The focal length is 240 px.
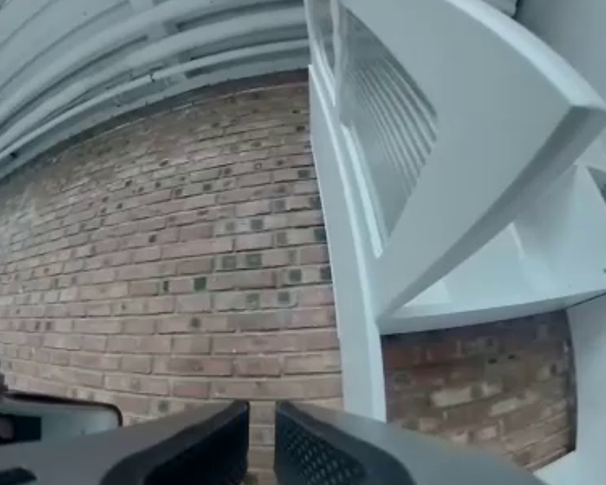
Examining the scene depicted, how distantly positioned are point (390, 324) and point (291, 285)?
33.0 cm

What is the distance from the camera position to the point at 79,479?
2.1 centimetres

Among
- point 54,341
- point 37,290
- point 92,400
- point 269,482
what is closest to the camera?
point 269,482

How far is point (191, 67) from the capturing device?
1.007 meters

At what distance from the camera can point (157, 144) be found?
0.949 metres

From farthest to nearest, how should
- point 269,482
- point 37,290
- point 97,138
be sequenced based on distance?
point 97,138 → point 37,290 → point 269,482

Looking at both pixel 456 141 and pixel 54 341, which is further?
pixel 54 341

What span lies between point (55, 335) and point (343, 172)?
1.046 metres

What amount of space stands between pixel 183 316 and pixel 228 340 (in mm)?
155

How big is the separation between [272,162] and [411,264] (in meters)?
0.754

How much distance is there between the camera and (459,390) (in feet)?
1.686

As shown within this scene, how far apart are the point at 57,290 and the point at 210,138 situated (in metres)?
0.864

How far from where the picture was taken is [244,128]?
95.0 centimetres

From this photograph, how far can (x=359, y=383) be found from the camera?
337 millimetres

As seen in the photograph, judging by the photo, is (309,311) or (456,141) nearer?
(456,141)

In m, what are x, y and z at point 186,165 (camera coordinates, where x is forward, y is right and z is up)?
(0.870, -0.434, 0.308)

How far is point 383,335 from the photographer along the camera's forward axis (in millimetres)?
583

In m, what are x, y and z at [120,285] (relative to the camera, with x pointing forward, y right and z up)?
(0.653, -0.591, -0.122)

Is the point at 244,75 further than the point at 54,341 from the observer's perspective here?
Yes

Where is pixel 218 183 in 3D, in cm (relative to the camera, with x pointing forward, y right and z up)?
(82.0, -28.5, 21.2)

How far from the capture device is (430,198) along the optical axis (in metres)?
0.148

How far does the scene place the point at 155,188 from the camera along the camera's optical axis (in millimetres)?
829

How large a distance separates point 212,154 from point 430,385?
1026mm
